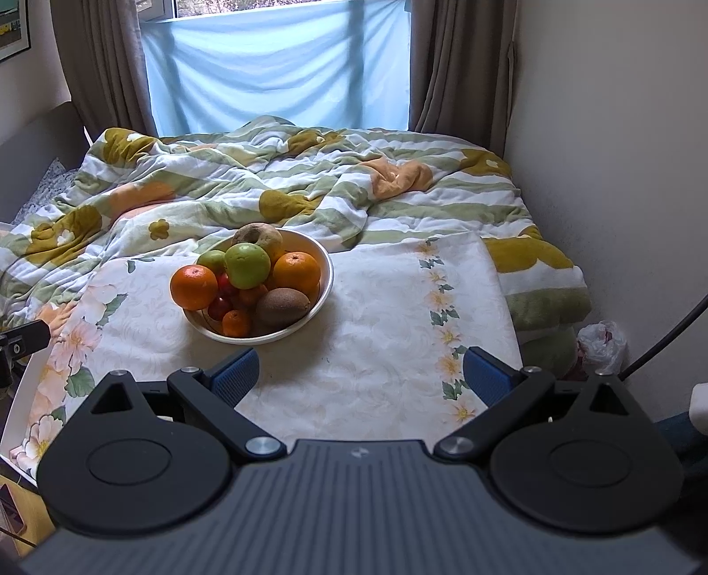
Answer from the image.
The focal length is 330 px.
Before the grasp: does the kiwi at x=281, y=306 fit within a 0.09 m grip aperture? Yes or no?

Yes

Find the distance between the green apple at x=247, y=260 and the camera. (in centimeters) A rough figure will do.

Approx. 35 cm

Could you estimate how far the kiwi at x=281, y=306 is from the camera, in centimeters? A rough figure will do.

Approx. 35 cm

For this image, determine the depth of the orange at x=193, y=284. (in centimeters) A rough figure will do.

Approx. 34 cm

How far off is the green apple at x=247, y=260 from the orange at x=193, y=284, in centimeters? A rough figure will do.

Approx. 7 cm

